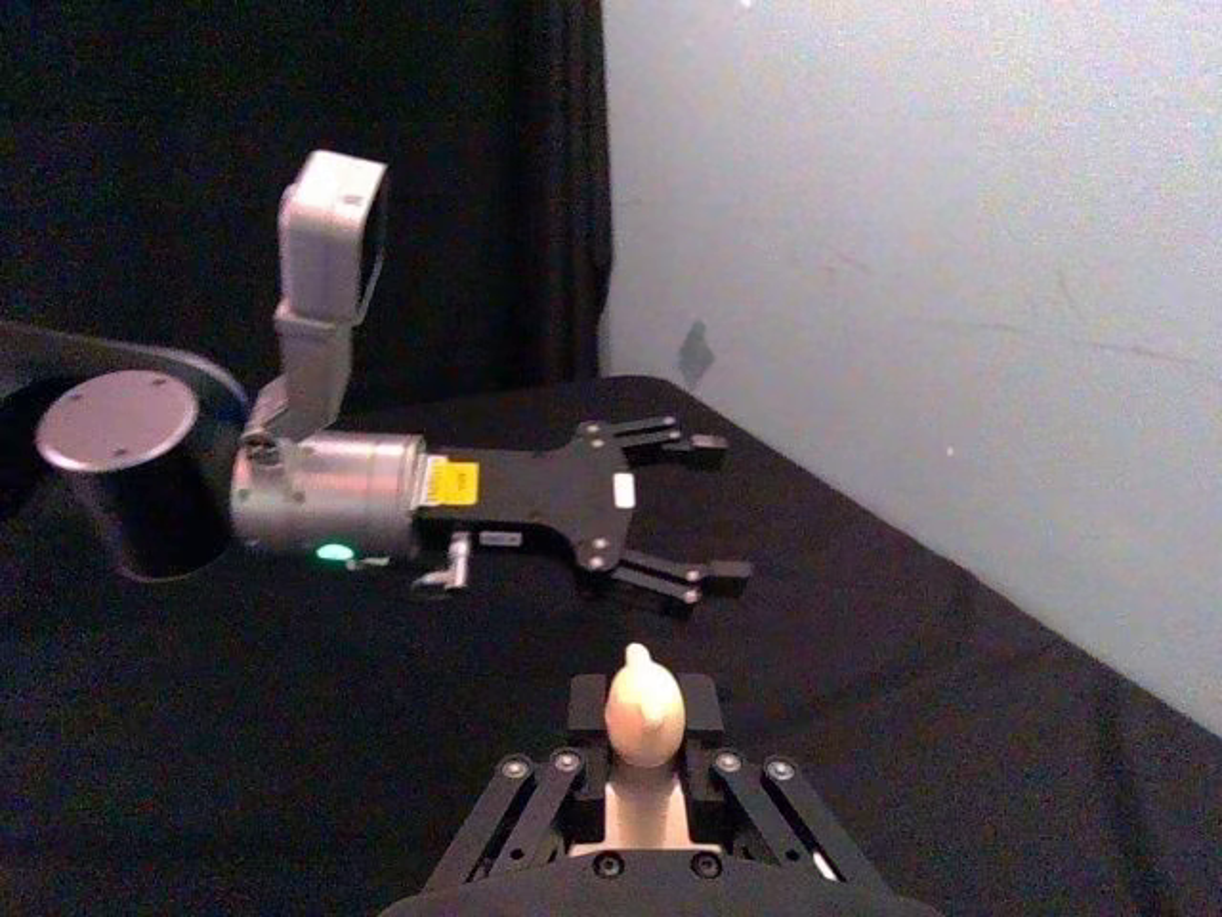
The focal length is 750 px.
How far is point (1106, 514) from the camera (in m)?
0.431
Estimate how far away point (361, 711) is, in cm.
40.0
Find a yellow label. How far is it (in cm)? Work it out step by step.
Pixel: (451, 478)
Edges: (428, 481), (478, 481)
Size in pixels = 478 - 428 = 50 px
Physical size ≈ 2.2 cm
Depth = focal length * physical size / size in pixels = 750 * 2.2 / 50 = 33.0 cm
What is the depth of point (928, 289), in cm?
51.4
